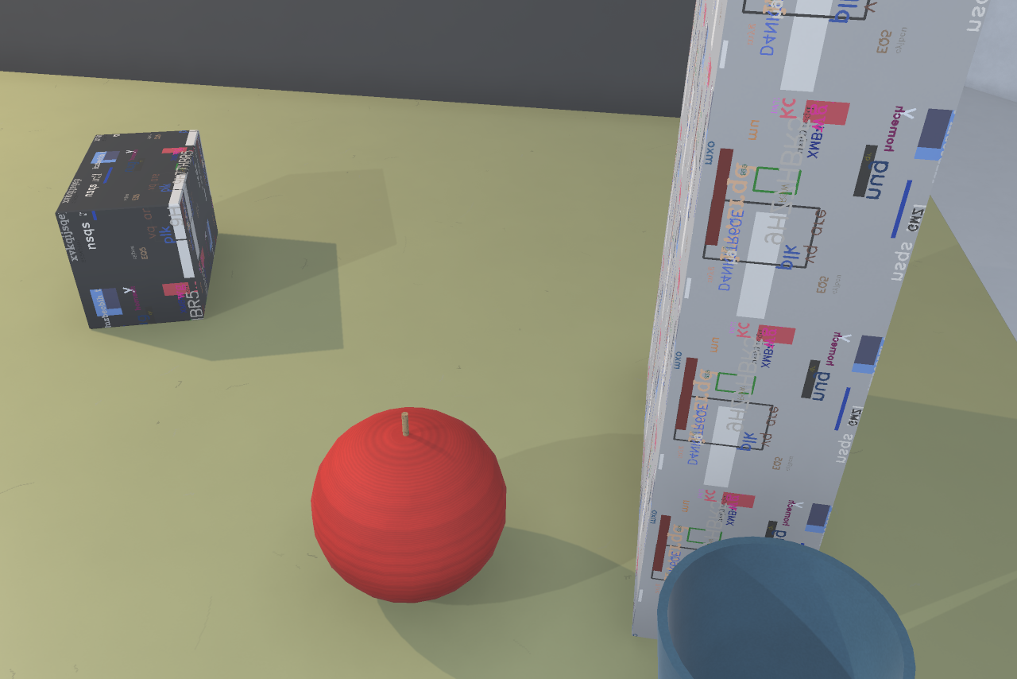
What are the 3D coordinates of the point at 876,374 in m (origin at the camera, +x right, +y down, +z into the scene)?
(0.214, 0.021, 0.510)

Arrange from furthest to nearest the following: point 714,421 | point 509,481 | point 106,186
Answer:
1. point 106,186
2. point 509,481
3. point 714,421

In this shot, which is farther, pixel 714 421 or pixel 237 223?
pixel 237 223

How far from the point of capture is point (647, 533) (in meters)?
0.323

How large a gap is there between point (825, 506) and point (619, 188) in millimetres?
457

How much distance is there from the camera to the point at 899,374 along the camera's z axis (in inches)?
20.10

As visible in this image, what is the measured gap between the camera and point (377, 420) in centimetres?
35.5

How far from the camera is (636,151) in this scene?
78.7 cm

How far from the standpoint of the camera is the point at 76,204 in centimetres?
49.8

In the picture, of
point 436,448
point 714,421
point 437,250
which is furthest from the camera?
point 437,250

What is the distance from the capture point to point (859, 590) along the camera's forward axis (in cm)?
26.9

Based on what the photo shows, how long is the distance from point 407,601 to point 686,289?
0.174 metres

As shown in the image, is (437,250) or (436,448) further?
(437,250)

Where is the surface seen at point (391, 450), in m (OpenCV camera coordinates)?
(-0.045, 0.043, 0.338)

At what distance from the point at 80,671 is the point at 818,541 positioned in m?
0.283

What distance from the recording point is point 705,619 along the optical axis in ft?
0.957

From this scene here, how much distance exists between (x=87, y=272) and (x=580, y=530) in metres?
0.326

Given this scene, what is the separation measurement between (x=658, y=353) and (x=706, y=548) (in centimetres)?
12.9

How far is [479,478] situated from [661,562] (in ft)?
0.250

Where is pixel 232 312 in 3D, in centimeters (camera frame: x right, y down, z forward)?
(-17.4, -1.7, 55.3)

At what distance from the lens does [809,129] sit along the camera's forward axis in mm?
232

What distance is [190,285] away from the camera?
531 mm

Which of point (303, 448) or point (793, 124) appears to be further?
point (303, 448)
